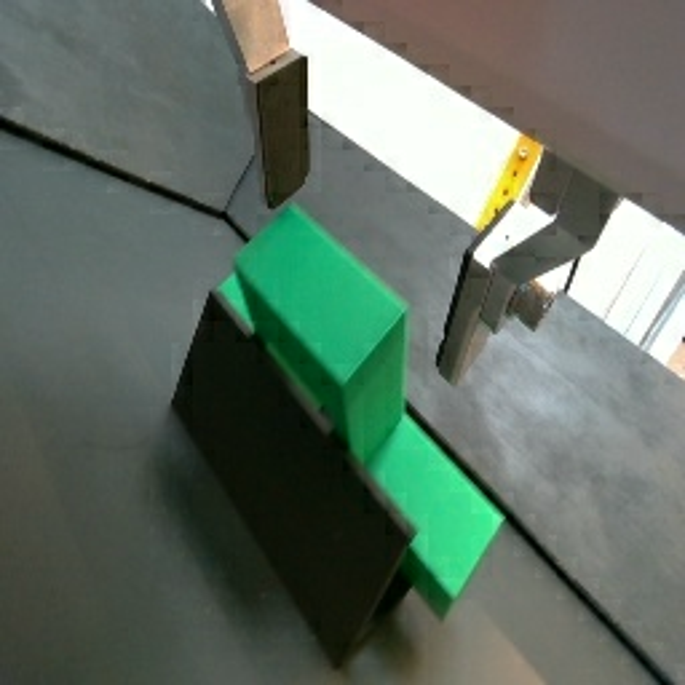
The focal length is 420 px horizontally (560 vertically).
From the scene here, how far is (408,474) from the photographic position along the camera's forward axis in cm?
17.0

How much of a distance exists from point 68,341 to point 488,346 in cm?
35.0

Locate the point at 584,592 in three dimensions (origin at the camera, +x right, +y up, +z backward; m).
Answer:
(0.185, -0.138, -0.307)

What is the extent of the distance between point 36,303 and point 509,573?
0.300 metres

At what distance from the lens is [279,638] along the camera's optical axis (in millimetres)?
145

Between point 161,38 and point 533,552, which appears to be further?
point 161,38

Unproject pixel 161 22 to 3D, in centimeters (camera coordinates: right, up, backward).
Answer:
(-19.2, 27.0, -46.2)

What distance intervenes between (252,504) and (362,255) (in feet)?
1.108

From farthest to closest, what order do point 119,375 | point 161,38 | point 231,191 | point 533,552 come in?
point 231,191, point 161,38, point 533,552, point 119,375

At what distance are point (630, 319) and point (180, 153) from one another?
0.522m

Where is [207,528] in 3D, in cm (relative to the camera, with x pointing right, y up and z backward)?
(-4.9, -5.3, -16.2)

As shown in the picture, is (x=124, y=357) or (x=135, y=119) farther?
(x=135, y=119)

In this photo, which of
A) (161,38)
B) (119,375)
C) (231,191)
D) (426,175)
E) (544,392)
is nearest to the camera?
(119,375)

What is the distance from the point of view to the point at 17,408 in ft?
0.500

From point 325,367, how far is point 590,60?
92mm

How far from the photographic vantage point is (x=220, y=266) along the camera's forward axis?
1.307ft

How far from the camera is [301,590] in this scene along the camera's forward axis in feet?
0.522

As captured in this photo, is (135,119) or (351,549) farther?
(135,119)

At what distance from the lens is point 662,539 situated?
0.319 m

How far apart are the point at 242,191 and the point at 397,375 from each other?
44.3cm

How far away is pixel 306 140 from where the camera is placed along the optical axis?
153mm

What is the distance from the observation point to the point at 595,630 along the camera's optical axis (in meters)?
0.285

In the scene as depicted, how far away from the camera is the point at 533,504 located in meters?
0.338
